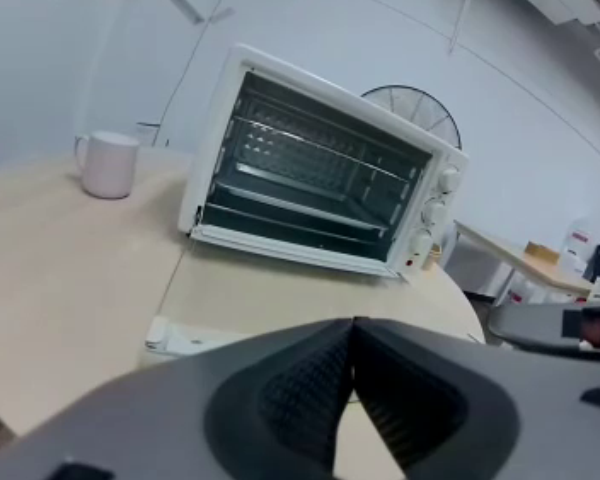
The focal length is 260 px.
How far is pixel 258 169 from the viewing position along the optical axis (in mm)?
539

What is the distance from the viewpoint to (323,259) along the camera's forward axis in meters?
0.40

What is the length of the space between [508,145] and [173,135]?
104.91 inches

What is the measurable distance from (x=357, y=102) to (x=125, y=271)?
343 millimetres

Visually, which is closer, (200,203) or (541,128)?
(200,203)

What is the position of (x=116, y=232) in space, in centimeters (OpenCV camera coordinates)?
(-23.8, -0.3, 31.1)

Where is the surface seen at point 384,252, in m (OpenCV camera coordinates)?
(0.151, 0.026, 0.450)

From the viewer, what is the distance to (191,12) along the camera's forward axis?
1186mm

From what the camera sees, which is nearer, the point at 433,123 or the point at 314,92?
the point at 314,92

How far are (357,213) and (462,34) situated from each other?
2.04 meters

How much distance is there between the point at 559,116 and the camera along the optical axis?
1.48 m

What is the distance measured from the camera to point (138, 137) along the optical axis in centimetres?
143.9

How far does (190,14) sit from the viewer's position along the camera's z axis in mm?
1203

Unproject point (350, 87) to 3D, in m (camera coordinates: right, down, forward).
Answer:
(0.320, -1.044, 1.538)

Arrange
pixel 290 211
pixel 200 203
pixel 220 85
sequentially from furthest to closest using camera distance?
pixel 290 211 > pixel 200 203 > pixel 220 85

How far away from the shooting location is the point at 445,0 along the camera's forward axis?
1.22 m

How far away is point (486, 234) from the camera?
1.69 meters

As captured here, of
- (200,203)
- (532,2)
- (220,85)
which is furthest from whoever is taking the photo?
(532,2)

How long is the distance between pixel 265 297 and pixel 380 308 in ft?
0.55

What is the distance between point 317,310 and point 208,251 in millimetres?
168

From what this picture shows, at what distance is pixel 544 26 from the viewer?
1.15m

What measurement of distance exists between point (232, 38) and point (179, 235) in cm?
172.7

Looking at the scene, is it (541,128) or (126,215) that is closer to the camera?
(126,215)
